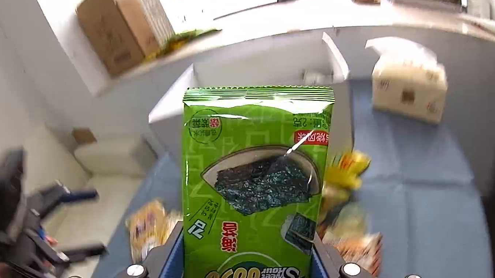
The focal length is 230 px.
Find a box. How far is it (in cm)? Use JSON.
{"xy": [118, 31], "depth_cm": 65.8}
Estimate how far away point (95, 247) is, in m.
0.198
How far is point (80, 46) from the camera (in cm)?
66.9
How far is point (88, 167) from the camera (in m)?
1.126
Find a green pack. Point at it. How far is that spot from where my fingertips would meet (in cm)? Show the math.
Where the fingertips would meet: pixel (243, 230), depth ≈ 12.9 cm
Green pack: pixel (255, 145), depth ≈ 9.3 cm
Forward = object depth − fingertip depth = 9.3 − 12.9 = -3.6 cm
Right of the fingertips ≈ 0.5 cm
Down from the fingertips ≈ -4.6 cm
Total distance = √(forward² + right² + down²) = √((-3.6)² + 0.5² + (-4.6)²) = 5.9 cm
